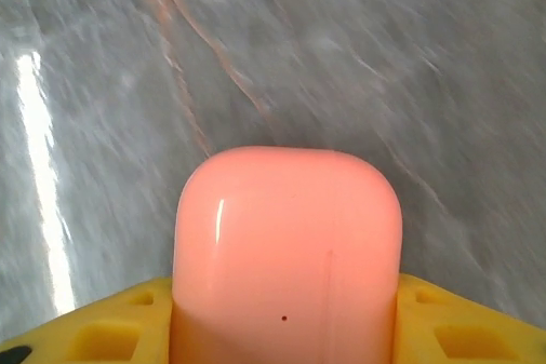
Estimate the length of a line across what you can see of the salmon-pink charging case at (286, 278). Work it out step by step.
True size ≈ 4.2 cm
Endpoints: (173, 273), (395, 284)
Size in pixels = √((395 - 173)² + (284 - 273)²) = 222 px
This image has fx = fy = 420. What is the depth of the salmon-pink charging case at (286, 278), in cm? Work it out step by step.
Distance = focal length · true size / size in pixels = 420 · 4.2 / 222 = 7.9 cm
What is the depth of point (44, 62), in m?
0.101
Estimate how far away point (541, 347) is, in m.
0.063
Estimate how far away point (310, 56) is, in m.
0.105
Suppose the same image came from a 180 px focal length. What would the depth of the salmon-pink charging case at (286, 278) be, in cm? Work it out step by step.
Distance = focal length · true size / size in pixels = 180 · 4.2 / 222 = 3.4 cm
